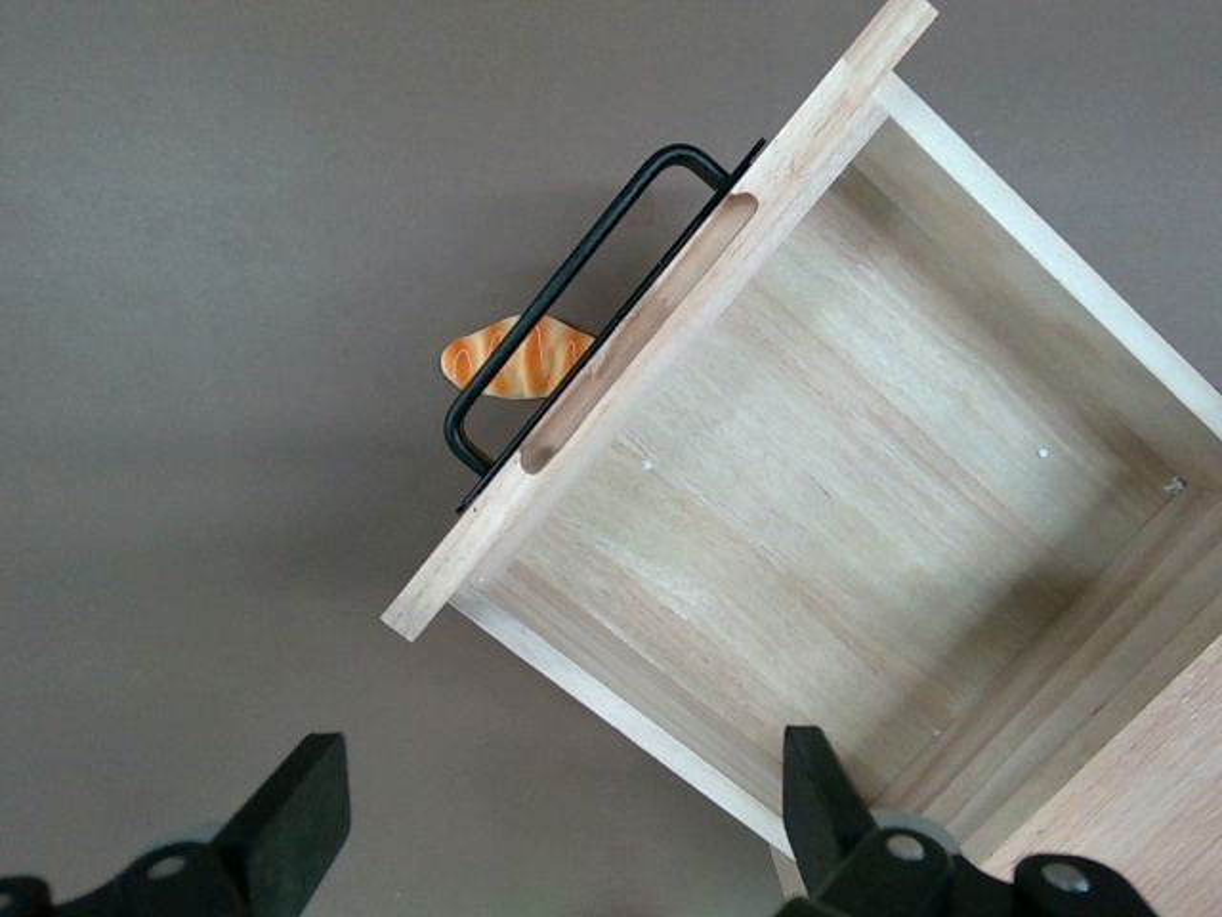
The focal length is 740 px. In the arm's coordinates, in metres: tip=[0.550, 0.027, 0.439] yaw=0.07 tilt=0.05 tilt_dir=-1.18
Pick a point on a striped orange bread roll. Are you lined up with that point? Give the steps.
Striped orange bread roll: pixel (554, 344)
Going straight down, the gripper lands at: (584, 472)
Offset right in the picture ≈ -0.025 m
Offset up in the picture ≈ 0.059 m
Picture right, in the arm's axes = (cos(yaw), sin(yaw)) = (cos(0.07), sin(0.07)) = (0.998, 0.070)
Picture up, in the arm's axes = (-sin(yaw), cos(yaw)) = (-0.070, 0.998)
Move = offset right · picture right + offset up · picture up = -0.025 · (0.998, 0.070) + 0.059 · (-0.070, 0.998) = (-0.029, 0.057) m
Goal = tip + move = (0.550, 0.027) + (-0.029, 0.057) = (0.521, 0.084) m
Length of the move = √((-0.029)² + 0.057²) = 0.064 m
Lined up (within 0.02 m)? 0.064 ≥ 0.02, so no
